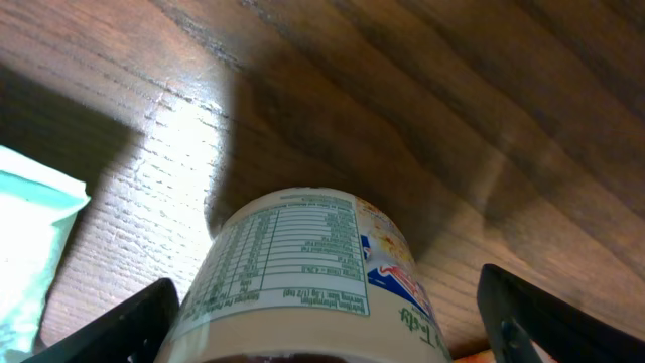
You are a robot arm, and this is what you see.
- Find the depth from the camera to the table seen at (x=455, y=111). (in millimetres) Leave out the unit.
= 93
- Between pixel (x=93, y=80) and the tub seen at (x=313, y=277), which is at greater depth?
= pixel (x=93, y=80)
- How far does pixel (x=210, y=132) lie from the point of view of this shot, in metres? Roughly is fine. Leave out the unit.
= 0.10
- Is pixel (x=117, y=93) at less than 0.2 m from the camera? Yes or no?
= yes
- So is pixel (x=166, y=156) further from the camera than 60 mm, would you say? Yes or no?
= yes
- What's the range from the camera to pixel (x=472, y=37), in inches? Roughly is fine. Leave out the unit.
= 3
